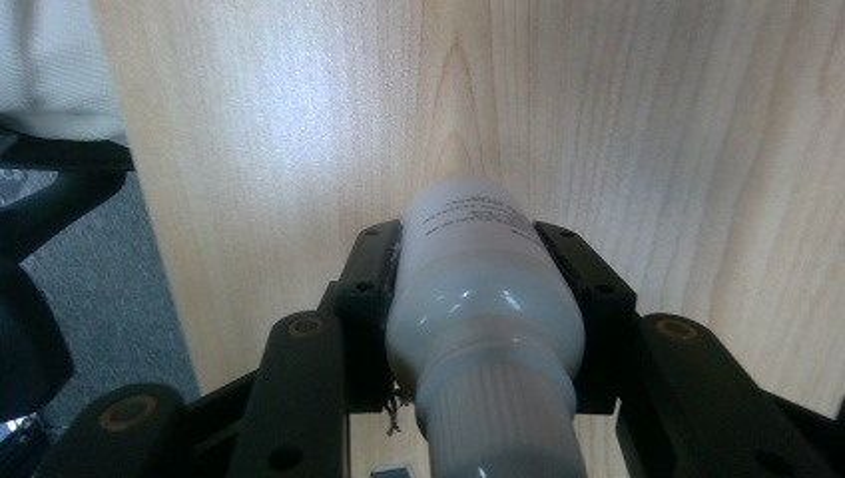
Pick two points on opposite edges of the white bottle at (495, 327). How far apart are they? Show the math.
Real span ≈ 3.2 cm
Endpoints: (387, 329), (580, 326)
Apparent span = √((580 - 387)² + (329 - 326)²) = 193 px
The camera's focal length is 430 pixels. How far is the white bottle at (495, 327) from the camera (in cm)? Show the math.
Depth = focal length × real span / apparent span = 430 × 3.2 / 193 = 7.1 cm
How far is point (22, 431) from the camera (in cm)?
100.5
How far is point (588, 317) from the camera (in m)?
0.075
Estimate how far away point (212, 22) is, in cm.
14.8
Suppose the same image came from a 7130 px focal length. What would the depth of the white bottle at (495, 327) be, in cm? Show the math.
Depth = focal length × real span / apparent span = 7130 × 3.2 / 193 = 118.2 cm
